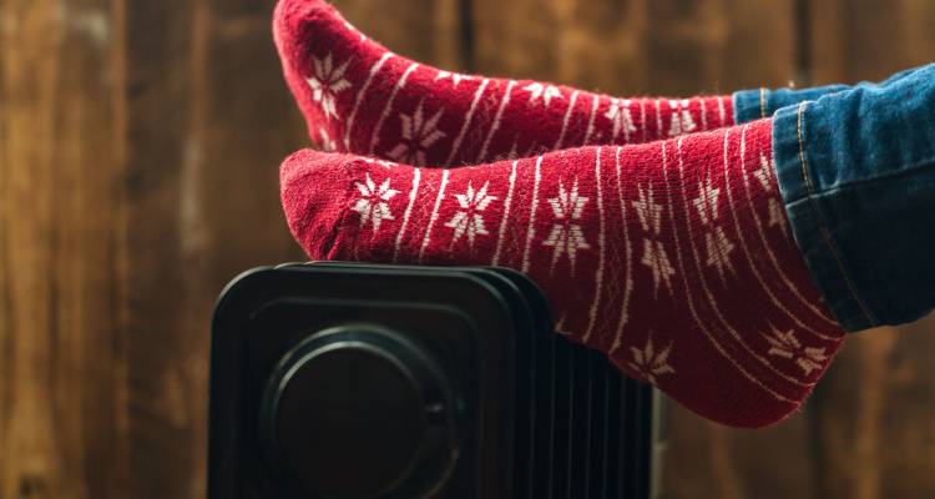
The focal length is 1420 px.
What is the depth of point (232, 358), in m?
0.52
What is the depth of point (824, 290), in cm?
58.9
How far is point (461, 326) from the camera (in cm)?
50.7
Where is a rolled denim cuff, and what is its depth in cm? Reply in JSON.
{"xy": [813, 222], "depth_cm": 57.7}
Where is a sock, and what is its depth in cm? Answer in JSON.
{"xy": [610, 255], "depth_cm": 60.1}
